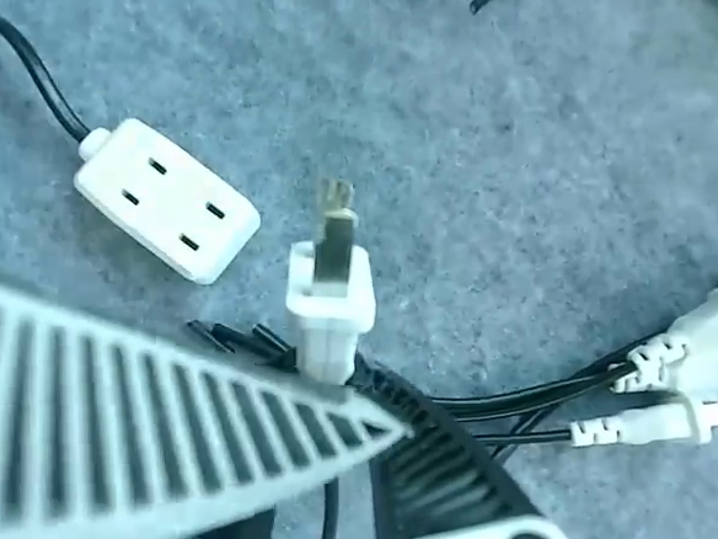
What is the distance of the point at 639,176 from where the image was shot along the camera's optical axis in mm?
189

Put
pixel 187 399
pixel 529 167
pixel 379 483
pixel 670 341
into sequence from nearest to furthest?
pixel 187 399 → pixel 379 483 → pixel 670 341 → pixel 529 167

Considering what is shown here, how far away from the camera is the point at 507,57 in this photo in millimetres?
192

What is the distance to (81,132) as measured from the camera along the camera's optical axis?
0.178 m

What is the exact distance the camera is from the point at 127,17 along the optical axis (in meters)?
0.186

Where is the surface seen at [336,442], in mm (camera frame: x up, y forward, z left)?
(-23, 75, 3)

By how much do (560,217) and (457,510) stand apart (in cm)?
12.8

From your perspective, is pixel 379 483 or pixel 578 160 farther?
pixel 578 160

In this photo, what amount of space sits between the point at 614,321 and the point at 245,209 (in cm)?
12.5

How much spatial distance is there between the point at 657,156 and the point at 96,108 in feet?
0.619

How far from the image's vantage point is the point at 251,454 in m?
0.065

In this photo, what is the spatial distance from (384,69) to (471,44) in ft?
0.104

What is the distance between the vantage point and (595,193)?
18.8 centimetres

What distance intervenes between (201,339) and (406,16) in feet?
0.421

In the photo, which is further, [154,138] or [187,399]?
[154,138]

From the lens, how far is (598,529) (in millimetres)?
176

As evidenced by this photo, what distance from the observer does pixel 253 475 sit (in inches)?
2.52

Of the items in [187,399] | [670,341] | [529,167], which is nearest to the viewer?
[187,399]

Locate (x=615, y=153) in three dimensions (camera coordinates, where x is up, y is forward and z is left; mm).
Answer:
(40, 190, -88)

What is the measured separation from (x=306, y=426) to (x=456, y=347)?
0.373 ft

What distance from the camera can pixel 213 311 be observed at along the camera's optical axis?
17.7 centimetres

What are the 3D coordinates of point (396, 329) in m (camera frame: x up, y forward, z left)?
(-0.019, 0.179, -0.012)
